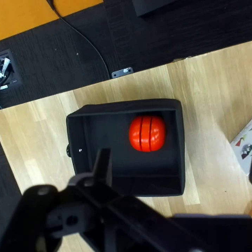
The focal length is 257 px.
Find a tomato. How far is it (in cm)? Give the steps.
Pixel: (147, 134)
Endpoints: (129, 133), (165, 133)
Size in the image = 165 − 129 = 36 px
True size ≈ 5.3 cm
Depth = focal length × true size ÷ size in the image = 257 × 5.3 ÷ 36 = 37.8 cm
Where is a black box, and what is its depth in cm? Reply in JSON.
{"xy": [125, 160], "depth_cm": 44.1}
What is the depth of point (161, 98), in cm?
41.0
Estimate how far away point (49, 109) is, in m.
0.454
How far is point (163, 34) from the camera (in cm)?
106.8
